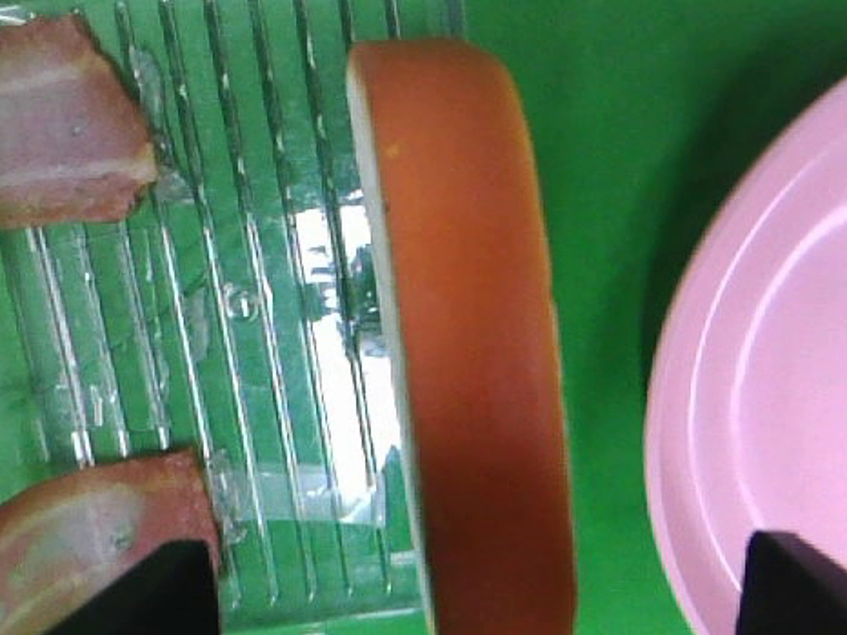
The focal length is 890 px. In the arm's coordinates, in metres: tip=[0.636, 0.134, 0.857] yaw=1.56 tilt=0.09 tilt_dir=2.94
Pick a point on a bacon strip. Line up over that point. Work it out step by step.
Bacon strip: at (20, 130)
Spot straight below the gripper: (476, 599)
Gap right in the picture ≈ -0.110 m
Gap up in the picture ≈ 0.057 m
Picture right, in the arm's axes = (cos(yaw), sin(yaw)) = (cos(1.56), sin(1.56)) = (0.011, 1.000)
Picture up, in the arm's axes = (-sin(yaw), cos(yaw)) = (-1.000, 0.011)
Move = gap right * picture right + gap up * picture up = -0.110 * (0.011, 1.000) + 0.057 * (-1.000, 0.011) = (-0.058, -0.109) m
Target = tip + move = (0.636, 0.134) + (-0.058, -0.109) = (0.578, 0.025) m
Distance to move = sqrt((-0.058)^2 + (-0.109)^2) = 0.123 m
Lined up before moving (within 0.02 m)? 0.123 >= 0.02, so no
